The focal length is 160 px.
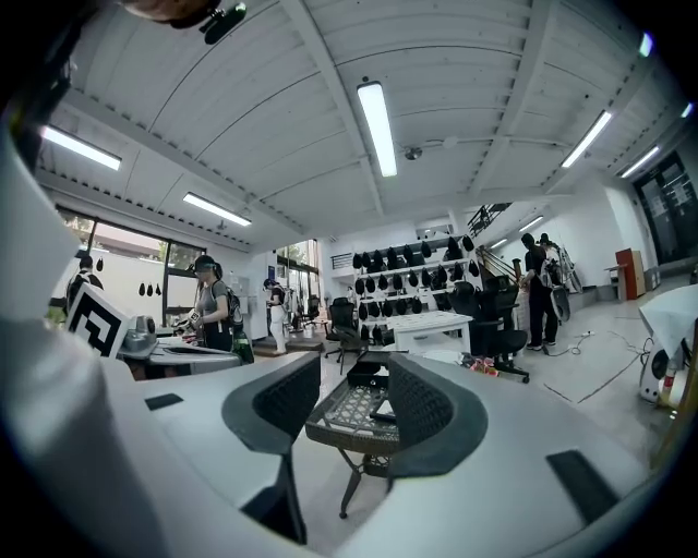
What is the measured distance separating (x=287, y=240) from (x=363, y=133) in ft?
10.216

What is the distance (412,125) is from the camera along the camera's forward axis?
4.762ft

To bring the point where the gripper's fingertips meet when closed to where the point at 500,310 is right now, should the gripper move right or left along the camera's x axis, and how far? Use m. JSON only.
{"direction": "right", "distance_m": 1.711}

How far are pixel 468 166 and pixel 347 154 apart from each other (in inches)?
75.55

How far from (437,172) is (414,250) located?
1.336 m

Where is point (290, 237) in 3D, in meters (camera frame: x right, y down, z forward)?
(-1.514, -0.977, 3.988)

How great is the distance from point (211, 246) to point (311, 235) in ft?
8.680

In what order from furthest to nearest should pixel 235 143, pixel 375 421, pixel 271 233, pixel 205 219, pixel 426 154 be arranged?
pixel 271 233, pixel 205 219, pixel 426 154, pixel 235 143, pixel 375 421

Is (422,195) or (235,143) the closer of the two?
(235,143)

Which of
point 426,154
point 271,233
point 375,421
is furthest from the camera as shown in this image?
point 271,233

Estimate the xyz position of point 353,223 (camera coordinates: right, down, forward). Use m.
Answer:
(0.065, -1.122, 3.498)

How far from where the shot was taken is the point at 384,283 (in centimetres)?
254.8

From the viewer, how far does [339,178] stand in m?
2.332

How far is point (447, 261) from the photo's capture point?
2479 millimetres

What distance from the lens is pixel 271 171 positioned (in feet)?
6.462

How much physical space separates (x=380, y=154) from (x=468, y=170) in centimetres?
173.6

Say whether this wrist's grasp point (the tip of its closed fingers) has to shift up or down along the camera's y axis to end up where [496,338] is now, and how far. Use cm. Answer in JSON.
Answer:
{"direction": "down", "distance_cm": 52.3}

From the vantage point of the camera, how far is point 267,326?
425.2 centimetres

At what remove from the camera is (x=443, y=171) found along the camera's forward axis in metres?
2.213

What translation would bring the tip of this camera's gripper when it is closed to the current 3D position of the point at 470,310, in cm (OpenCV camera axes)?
(130.8, 32.0, 145.7)

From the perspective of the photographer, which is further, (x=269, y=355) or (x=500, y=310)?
(x=269, y=355)

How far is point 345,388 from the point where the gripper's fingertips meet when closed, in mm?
663

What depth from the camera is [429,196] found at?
9.620ft

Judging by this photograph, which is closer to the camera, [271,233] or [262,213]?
[262,213]

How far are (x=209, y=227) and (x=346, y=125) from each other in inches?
143.94

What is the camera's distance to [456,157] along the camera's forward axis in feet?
6.153

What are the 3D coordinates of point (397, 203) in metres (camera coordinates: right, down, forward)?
(0.948, -1.479, 3.162)
